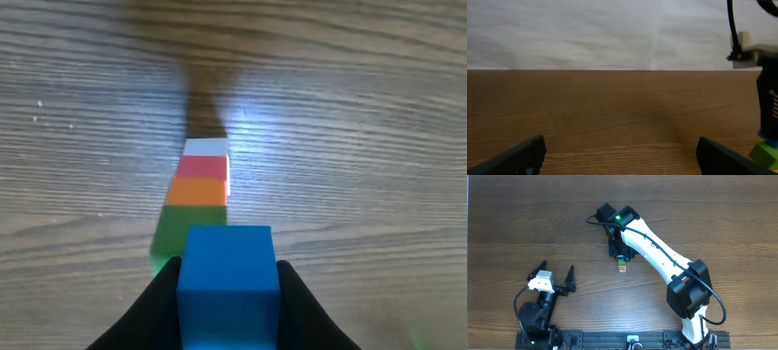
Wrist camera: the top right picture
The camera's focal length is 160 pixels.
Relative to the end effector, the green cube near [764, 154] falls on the right.
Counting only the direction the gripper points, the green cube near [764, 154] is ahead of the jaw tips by 10 centimeters.
